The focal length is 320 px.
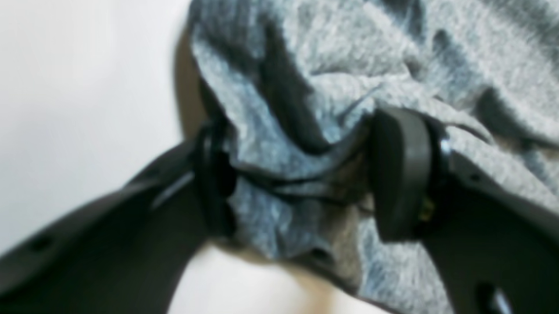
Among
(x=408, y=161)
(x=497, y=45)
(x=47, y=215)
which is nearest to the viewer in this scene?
(x=408, y=161)

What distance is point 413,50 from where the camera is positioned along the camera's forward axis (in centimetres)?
14.2

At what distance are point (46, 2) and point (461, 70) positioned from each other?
17.3 cm

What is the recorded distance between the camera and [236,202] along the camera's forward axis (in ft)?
0.335

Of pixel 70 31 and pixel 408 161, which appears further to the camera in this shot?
pixel 70 31

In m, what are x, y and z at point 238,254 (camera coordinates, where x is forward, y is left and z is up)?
(0.123, 0.015, -0.037)

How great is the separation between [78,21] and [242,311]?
11.8 centimetres

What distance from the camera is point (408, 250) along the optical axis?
0.461ft

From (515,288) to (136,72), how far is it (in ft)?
0.412

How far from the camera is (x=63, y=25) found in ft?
0.363

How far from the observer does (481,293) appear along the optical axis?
0.071 m

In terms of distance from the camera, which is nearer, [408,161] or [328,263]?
[408,161]

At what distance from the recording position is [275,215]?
108 millimetres

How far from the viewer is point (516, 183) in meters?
0.141

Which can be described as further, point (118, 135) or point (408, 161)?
point (118, 135)

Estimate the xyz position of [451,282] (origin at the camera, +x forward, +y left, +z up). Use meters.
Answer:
(0.080, -0.045, -0.033)

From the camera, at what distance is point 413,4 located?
0.462 feet

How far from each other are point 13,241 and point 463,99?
0.623 feet

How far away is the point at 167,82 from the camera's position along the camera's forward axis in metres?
0.118

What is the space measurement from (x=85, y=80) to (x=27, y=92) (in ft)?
0.055

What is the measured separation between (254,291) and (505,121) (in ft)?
0.503

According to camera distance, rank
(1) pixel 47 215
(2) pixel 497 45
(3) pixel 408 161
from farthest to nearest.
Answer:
(2) pixel 497 45 → (1) pixel 47 215 → (3) pixel 408 161

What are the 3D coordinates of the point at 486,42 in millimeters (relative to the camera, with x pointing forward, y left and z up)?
(161, -114, 63)
